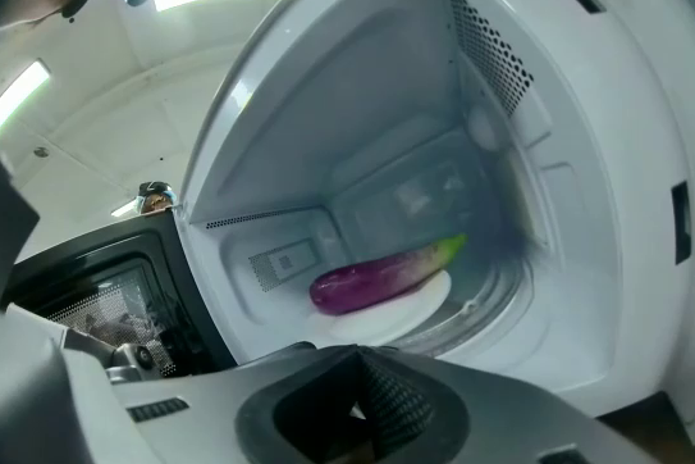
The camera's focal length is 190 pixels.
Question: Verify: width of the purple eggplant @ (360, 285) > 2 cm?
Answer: Yes

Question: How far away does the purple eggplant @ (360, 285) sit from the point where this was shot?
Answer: 16.8 cm

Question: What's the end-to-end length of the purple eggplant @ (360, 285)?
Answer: 13.4 cm

